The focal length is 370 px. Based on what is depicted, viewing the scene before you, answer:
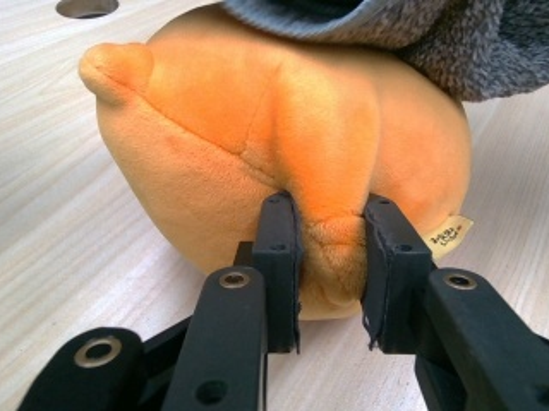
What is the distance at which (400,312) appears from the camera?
74 mm

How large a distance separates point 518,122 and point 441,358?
0.808 feet

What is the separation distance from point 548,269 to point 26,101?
312 millimetres

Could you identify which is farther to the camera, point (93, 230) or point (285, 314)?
point (93, 230)

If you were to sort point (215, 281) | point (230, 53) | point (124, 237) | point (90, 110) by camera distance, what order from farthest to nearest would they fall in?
1. point (90, 110)
2. point (124, 237)
3. point (230, 53)
4. point (215, 281)

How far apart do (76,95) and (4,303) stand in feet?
0.475

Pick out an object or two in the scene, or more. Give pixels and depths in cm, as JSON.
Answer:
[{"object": "orange plush toy", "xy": [292, 146], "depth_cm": 8.8}, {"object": "small tag", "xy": [448, 235], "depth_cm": 11.5}]

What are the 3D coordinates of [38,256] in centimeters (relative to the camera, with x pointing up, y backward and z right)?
(-2.3, -17.0, -10.5)

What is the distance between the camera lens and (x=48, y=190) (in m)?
0.194

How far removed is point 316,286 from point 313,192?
0.024 m

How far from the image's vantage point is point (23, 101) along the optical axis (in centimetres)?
23.9

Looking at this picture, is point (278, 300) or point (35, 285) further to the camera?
point (35, 285)

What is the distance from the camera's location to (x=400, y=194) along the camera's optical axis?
0.326 ft

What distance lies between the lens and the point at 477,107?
0.260 m

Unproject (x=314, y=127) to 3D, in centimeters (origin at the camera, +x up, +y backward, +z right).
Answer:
(1.8, -8.7, 1.0)

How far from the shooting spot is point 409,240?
0.248 feet

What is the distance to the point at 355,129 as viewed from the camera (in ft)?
0.289

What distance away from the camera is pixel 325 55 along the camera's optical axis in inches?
3.71
